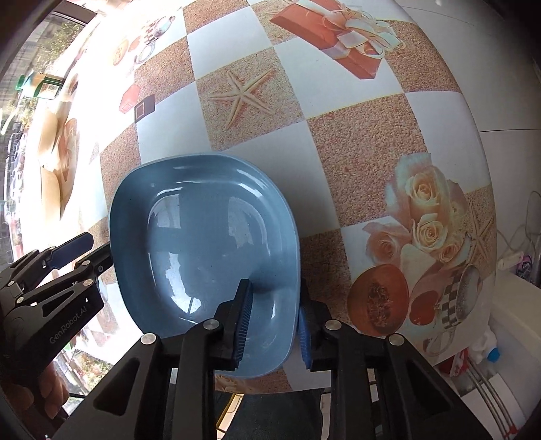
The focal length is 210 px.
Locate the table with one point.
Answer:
(355, 142)

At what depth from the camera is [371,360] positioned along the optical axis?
5.8 centimetres

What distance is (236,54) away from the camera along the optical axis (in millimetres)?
144

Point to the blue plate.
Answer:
(203,244)

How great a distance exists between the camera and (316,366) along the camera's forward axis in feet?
0.204

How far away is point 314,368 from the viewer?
0.063m
